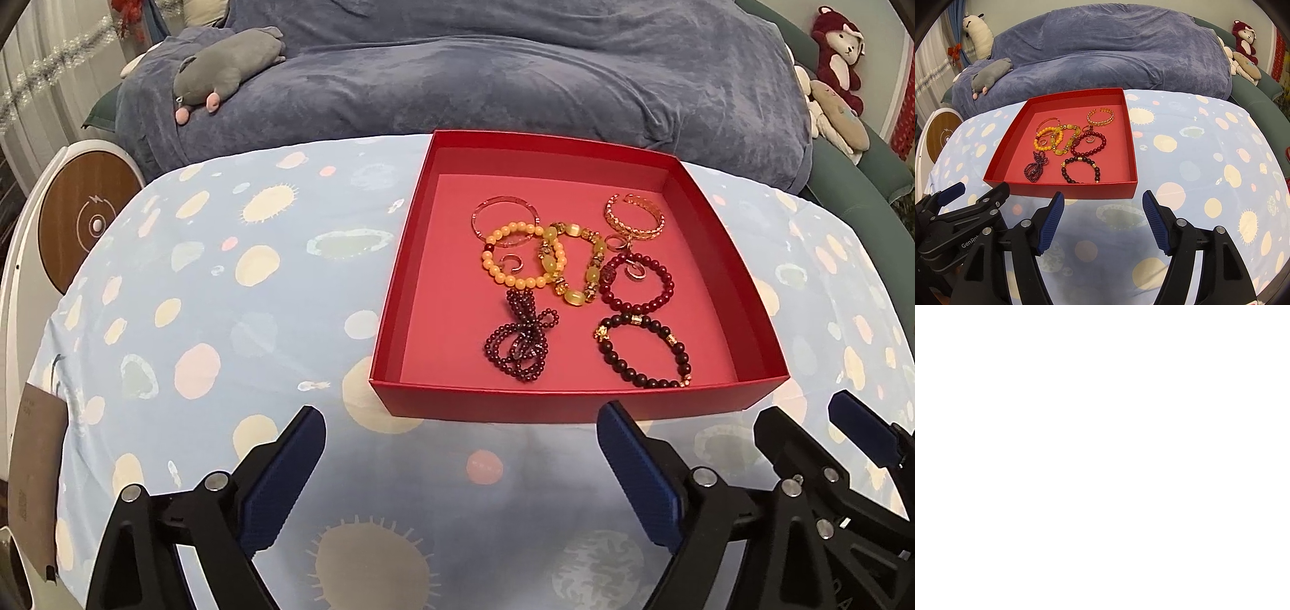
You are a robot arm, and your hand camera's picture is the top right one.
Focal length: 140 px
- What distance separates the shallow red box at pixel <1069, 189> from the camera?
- The z-distance from the camera to the shallow red box at pixel <1069, 189> is 6.9 in.
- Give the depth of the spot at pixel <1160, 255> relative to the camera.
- The z-distance from the camera to the spot at pixel <1160, 255> is 5.7 in.
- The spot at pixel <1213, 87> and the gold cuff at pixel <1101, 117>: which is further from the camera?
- Between the spot at pixel <1213, 87> and the gold cuff at pixel <1101, 117>, the object deeper in the scene is the spot at pixel <1213, 87>.
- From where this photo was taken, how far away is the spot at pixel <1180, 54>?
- From the lens, the spot at pixel <1180, 54> is about 29.2 in away.
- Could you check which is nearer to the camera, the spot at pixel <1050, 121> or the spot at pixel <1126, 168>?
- Comparing the spot at pixel <1050, 121> and the spot at pixel <1126, 168>, the smaller distance from the camera belongs to the spot at pixel <1126, 168>.
